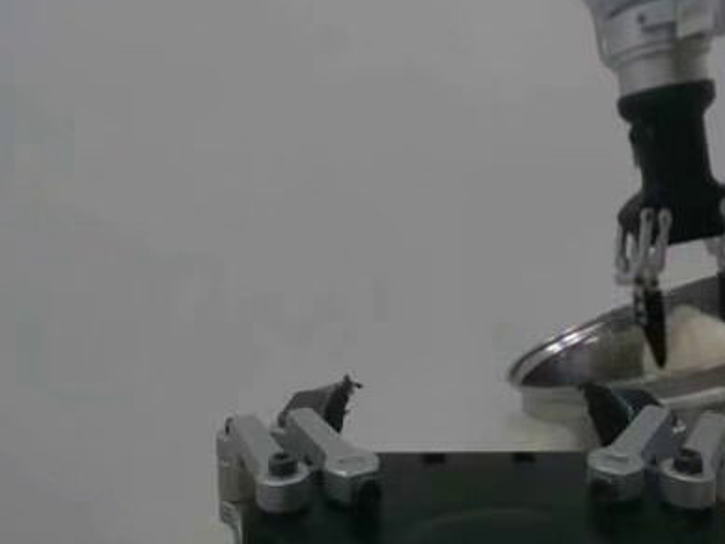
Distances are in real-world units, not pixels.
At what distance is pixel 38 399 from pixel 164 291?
0.180m

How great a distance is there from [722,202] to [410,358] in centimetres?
40.8

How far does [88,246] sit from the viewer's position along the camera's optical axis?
729 mm

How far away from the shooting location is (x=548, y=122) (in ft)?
2.389

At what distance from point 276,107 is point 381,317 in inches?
10.81

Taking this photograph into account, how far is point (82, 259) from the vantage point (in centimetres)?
72.9

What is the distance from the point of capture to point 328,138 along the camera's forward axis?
72.6 cm

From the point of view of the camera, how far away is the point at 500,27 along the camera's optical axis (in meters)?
0.731

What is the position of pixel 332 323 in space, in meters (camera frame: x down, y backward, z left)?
(0.059, -0.722, 0.032)

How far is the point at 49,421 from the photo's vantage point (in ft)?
2.388

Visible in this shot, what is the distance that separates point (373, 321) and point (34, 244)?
38.9cm

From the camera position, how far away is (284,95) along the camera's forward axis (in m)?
0.727

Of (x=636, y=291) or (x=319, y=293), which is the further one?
(x=319, y=293)

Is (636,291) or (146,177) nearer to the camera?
(636,291)

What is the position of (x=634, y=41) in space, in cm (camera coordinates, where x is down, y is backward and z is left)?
(-15.1, -37.8, -17.9)

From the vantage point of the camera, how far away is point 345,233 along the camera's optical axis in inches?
28.48

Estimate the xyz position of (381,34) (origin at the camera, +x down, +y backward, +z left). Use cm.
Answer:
(-28.5, -72.9, -2.4)

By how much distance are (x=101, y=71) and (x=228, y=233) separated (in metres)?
0.233

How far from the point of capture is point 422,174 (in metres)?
0.725

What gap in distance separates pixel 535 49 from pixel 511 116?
92mm
